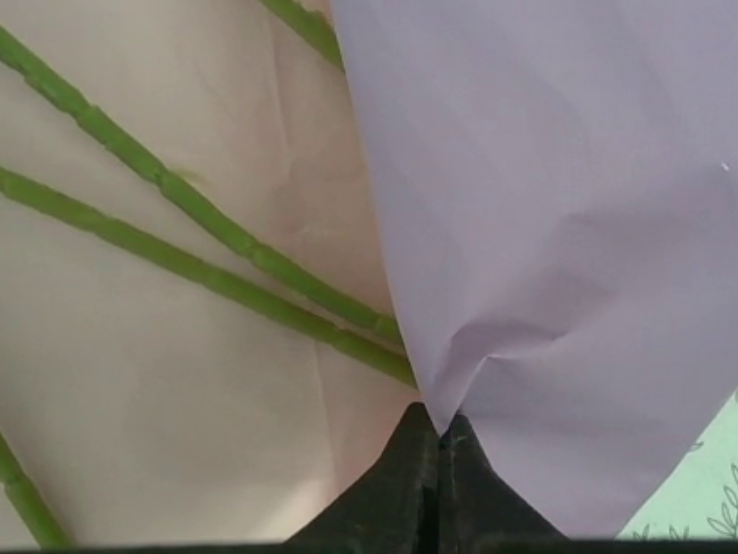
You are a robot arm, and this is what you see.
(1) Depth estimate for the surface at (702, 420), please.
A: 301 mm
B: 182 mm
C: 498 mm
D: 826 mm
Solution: B
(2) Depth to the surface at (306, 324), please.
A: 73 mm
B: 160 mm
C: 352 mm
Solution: B
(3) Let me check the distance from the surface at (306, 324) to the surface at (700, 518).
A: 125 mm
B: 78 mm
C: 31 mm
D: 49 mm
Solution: A
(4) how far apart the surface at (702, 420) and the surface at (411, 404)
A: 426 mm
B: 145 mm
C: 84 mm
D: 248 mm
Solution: C
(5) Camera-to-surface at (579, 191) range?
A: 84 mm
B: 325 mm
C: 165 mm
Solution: C
